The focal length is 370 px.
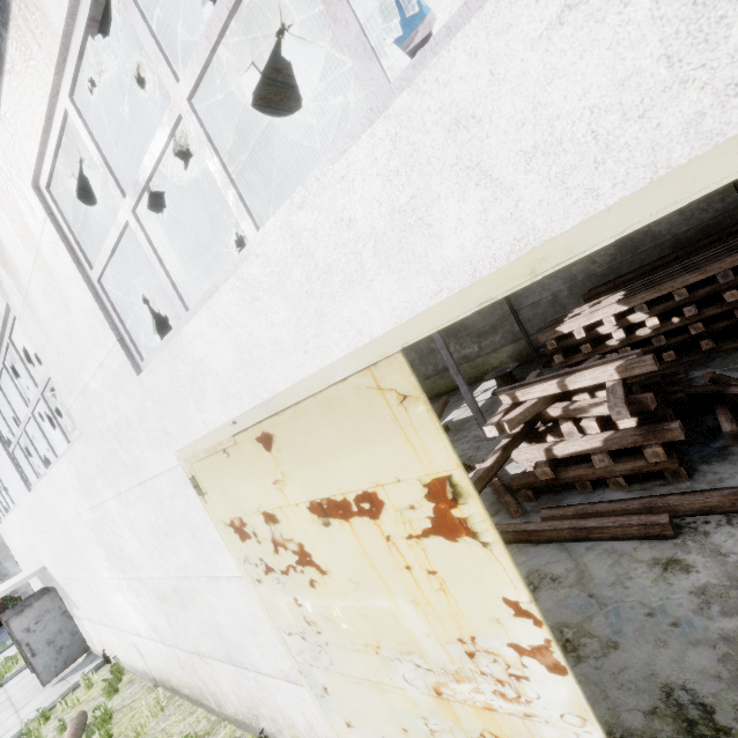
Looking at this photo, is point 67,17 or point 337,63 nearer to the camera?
point 67,17

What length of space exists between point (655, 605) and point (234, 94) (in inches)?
333

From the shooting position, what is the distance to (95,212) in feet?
16.4

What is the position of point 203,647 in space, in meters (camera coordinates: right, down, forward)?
(-2.37, 3.97, 5.28)

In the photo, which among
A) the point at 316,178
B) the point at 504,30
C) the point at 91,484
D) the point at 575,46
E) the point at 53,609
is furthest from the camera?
the point at 53,609

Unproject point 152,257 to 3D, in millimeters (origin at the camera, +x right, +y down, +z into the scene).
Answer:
(-1741, -895, 2971)

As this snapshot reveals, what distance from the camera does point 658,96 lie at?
3.71 ft

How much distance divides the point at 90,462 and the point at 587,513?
7.42 m

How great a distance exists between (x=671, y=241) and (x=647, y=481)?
11776 mm

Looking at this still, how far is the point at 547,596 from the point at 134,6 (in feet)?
22.8

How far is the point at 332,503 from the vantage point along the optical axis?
2572mm

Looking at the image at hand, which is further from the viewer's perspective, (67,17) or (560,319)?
(560,319)

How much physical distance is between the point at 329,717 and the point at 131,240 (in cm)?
826

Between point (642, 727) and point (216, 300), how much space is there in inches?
196

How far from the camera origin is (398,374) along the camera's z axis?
75.9 inches

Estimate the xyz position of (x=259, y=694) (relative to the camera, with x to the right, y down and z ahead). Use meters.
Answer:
(-1.37, 4.09, 4.65)

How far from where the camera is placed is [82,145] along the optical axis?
4.72 m

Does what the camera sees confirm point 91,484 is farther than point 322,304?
Yes

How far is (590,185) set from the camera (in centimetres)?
129

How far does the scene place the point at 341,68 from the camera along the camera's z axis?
622 cm

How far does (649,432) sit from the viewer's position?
5.62m

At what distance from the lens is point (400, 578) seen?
2.44 metres

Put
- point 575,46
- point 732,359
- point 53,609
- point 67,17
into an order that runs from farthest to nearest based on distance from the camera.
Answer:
point 53,609 > point 732,359 > point 67,17 > point 575,46
